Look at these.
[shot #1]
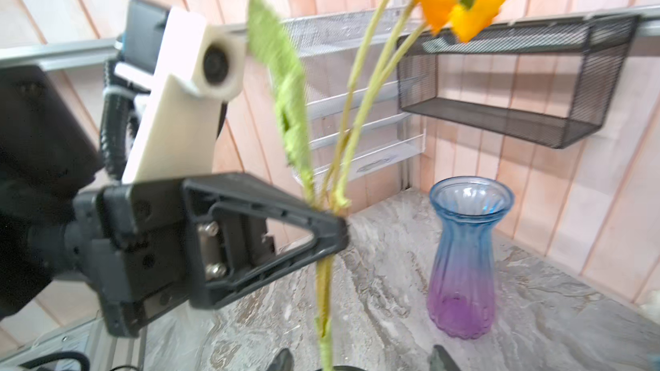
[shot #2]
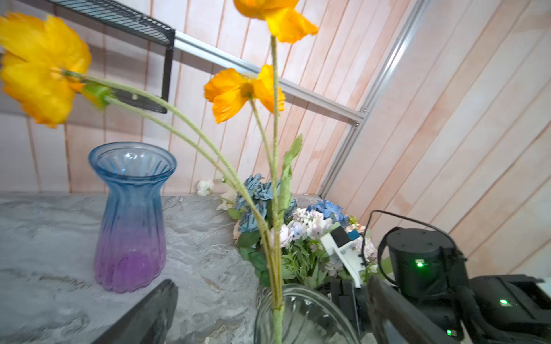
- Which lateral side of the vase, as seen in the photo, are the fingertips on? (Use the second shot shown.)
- right
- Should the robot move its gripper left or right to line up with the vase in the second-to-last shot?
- right
